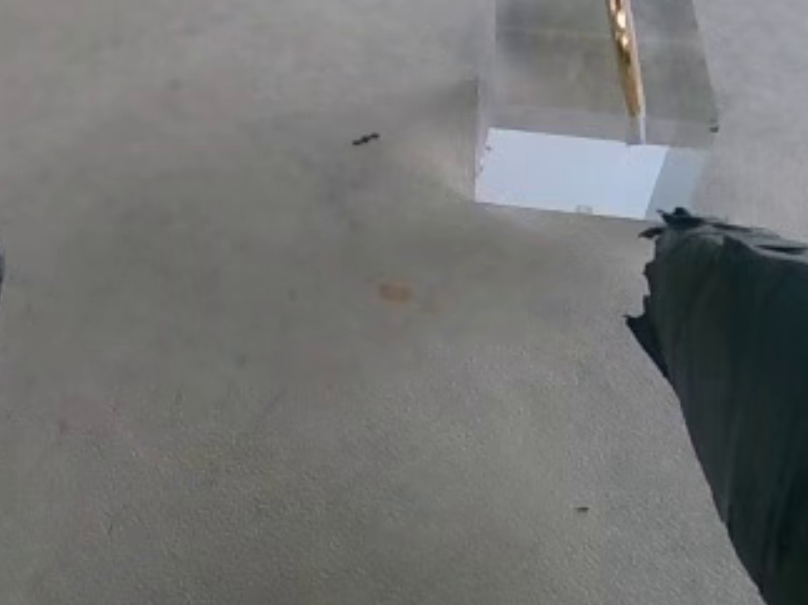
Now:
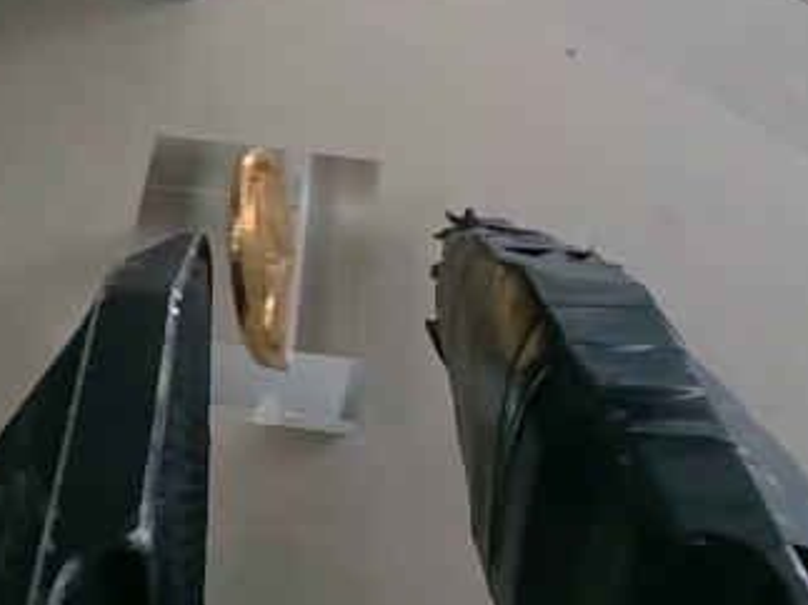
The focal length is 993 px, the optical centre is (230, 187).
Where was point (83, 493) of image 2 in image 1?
on the gripper
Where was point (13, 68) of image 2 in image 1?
out of view
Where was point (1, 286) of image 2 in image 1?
out of view
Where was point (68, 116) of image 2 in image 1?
out of view
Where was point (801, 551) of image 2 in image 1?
on the gripper
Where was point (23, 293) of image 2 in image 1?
out of view
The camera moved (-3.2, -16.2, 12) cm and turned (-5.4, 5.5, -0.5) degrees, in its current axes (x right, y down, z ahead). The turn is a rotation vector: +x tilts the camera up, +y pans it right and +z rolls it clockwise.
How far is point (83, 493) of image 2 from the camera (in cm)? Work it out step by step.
Same point in image 1: it moves with the camera, so can't triangulate
Depth ~ 6.2 cm
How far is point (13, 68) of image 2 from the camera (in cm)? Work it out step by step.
Same point in image 1: out of view, so can't triangulate
Depth ~ 16.3 cm
